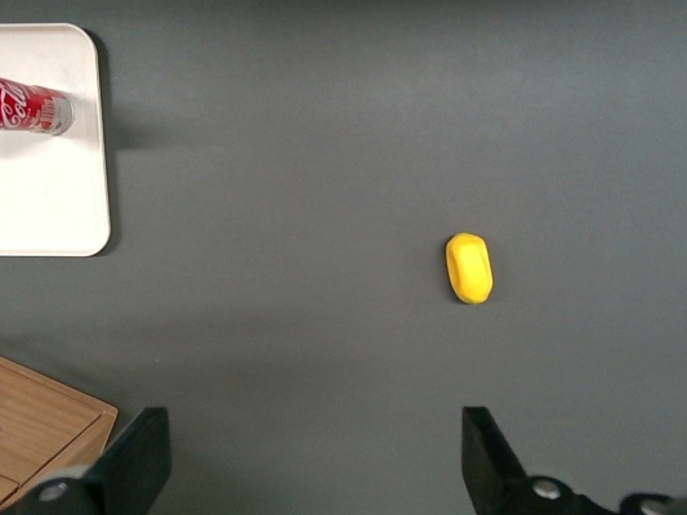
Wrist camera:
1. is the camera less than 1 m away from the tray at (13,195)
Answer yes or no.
yes
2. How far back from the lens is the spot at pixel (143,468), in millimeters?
124 mm.
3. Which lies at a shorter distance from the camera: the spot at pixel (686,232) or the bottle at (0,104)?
That would be the bottle at (0,104).
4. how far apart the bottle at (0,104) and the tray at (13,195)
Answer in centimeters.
approx 16.6 cm
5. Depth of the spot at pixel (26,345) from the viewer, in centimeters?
The depth is 62.4 cm.
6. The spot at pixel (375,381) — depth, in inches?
About 24.4 in.
